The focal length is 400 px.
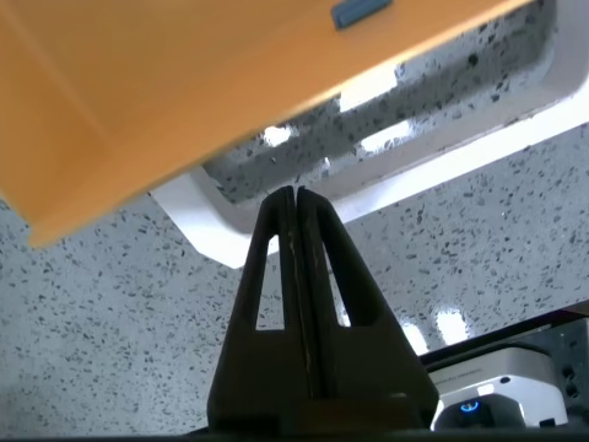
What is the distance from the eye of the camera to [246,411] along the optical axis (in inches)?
2.94

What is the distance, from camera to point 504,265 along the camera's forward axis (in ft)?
0.68

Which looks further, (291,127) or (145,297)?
(145,297)

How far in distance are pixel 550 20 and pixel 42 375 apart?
0.29 metres

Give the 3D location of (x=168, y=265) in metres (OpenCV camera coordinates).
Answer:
(-0.059, 0.021, 0.182)

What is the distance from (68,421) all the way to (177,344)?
0.349 feet

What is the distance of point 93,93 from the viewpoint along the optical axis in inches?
4.97

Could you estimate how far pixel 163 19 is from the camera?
0.390 feet

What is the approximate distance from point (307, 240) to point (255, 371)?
0.04 meters

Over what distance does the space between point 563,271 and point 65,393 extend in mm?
285

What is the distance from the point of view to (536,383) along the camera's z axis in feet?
1.06

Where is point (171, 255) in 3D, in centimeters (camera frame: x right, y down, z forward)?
(-5.7, 1.6, 17.8)

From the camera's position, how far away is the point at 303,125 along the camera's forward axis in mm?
151

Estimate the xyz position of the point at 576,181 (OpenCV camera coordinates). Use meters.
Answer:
(0.121, -0.017, 0.181)

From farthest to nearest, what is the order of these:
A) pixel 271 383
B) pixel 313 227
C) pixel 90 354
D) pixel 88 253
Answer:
pixel 90 354 → pixel 88 253 → pixel 313 227 → pixel 271 383

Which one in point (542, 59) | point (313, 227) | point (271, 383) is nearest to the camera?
point (271, 383)

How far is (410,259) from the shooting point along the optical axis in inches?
7.71

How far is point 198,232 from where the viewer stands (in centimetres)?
14.2

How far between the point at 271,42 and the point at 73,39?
0.205 ft

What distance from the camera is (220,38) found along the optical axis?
123mm

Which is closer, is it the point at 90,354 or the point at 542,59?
the point at 542,59

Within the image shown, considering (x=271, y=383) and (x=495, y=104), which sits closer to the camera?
(x=271, y=383)
